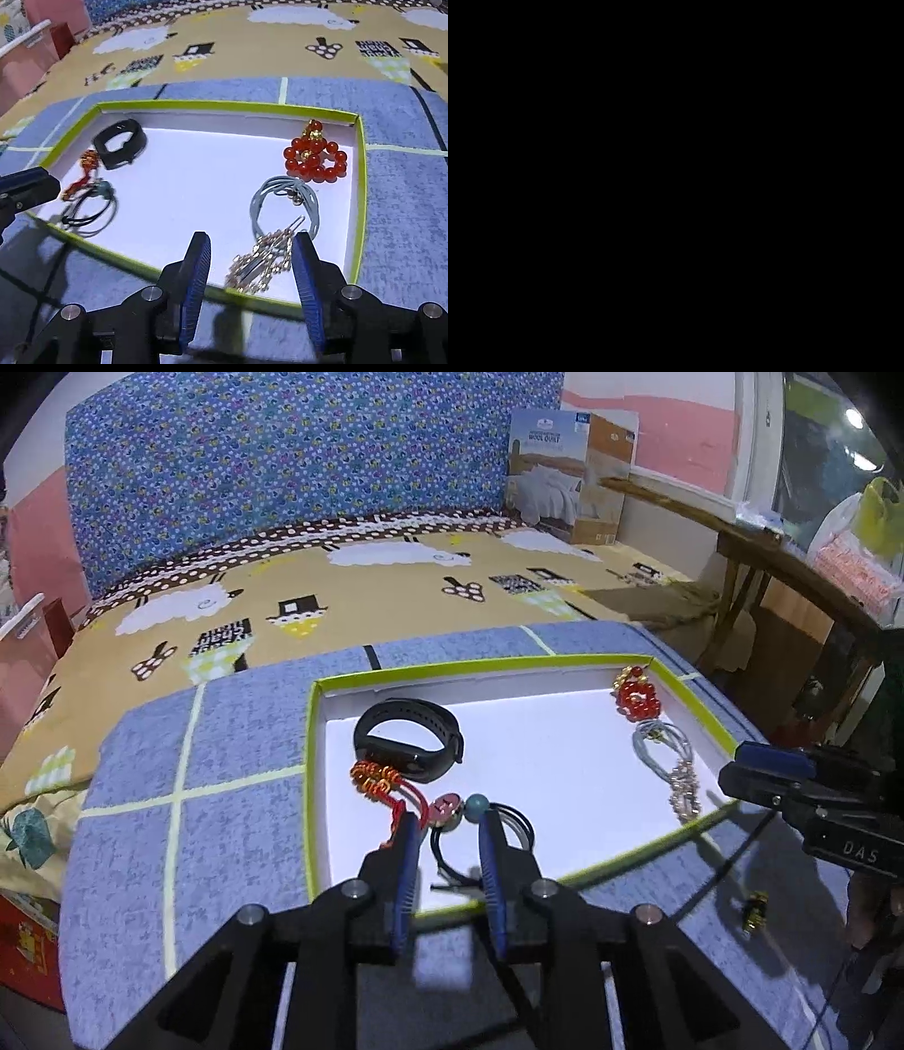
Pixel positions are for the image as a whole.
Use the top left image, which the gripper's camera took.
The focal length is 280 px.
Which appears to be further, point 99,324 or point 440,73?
point 440,73

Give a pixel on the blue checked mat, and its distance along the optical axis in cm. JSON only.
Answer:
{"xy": [420, 193], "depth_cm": 16.7}

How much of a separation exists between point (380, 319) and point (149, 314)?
0.07m

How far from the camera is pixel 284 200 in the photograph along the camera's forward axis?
0.19 metres

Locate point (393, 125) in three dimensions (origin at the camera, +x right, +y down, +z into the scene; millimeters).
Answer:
(158, -53, 220)

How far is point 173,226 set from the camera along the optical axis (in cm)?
19.6

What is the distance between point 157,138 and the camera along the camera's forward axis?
27.0cm

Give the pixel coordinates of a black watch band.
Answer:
(119, 143)

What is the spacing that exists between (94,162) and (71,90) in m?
0.48

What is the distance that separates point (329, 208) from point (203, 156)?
115 millimetres

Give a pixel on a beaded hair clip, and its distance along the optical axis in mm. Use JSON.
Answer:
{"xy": [262, 264], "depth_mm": 161}

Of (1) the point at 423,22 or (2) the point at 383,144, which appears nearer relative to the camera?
(2) the point at 383,144

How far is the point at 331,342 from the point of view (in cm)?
6.2

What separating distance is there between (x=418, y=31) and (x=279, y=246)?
812 millimetres

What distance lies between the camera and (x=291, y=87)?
0.29 m

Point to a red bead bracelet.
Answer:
(315, 156)

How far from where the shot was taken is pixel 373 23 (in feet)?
2.01

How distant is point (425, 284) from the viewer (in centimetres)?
12.6

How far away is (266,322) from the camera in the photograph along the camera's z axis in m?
0.14

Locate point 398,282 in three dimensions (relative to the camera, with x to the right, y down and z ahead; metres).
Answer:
(0.102, 0.061, 0.133)

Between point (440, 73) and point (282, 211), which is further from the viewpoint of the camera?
point (440, 73)
